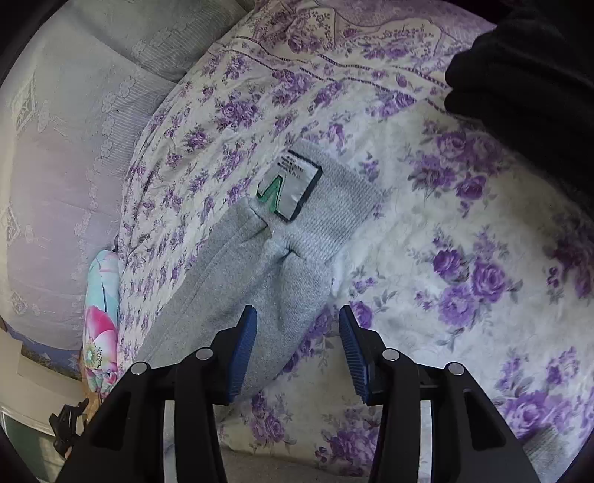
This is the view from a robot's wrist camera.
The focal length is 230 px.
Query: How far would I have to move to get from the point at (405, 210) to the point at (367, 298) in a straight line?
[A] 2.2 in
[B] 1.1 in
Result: A
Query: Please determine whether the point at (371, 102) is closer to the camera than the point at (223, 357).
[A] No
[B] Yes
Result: A
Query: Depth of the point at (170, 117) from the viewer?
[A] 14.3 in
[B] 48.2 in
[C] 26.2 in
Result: A
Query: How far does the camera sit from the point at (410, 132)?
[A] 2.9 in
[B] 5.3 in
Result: B
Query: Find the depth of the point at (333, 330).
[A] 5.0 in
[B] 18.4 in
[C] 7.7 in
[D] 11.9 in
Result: A
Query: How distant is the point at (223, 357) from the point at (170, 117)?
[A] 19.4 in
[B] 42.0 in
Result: A
